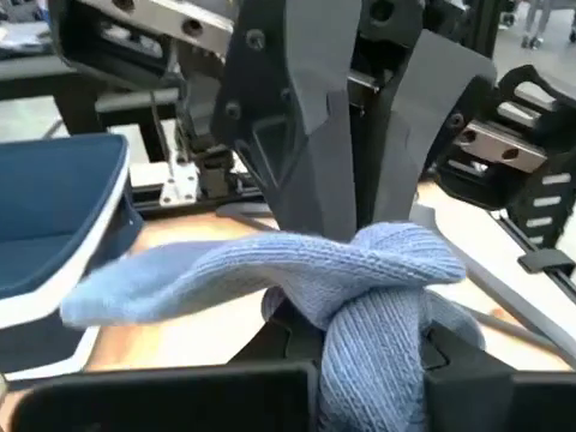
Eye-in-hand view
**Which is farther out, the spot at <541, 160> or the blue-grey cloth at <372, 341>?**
The spot at <541, 160>.

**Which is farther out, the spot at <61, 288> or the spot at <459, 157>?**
The spot at <61, 288>.

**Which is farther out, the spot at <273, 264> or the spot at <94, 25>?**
The spot at <94, 25>.

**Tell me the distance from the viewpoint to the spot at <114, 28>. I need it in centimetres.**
13.2 centimeters.

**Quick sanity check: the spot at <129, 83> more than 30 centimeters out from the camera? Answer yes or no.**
No.

